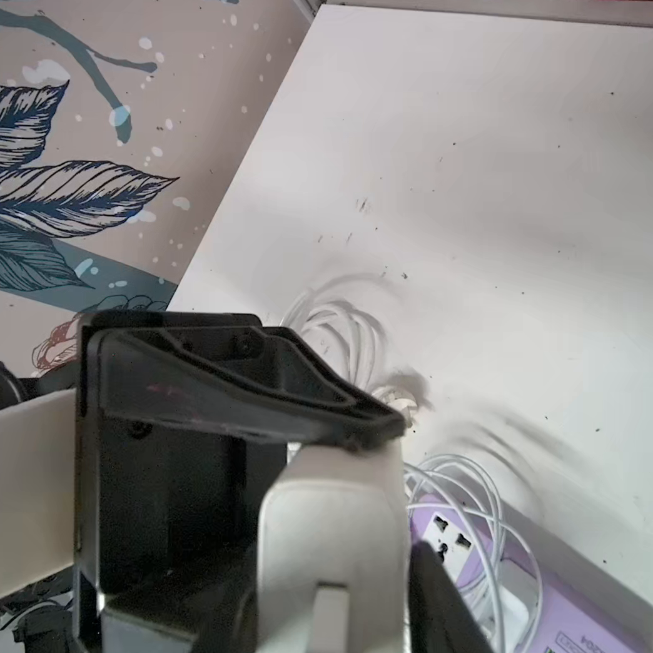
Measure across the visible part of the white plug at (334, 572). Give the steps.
Real size ≈ 2.7 cm
Edge pixels: (257, 571), (408, 573)
Size in the image = sqrt((408 - 257)^2 + (573 - 571)^2) = 151 px
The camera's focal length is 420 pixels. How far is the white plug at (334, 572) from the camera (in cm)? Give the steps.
Distance = focal length * real size / size in the image = 420 * 2.7 / 151 = 7.5 cm
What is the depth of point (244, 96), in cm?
63.0
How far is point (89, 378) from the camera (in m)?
0.123
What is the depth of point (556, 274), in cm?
33.8
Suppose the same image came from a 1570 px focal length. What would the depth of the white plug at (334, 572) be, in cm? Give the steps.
Distance = focal length * real size / size in the image = 1570 * 2.7 / 151 = 28.1 cm
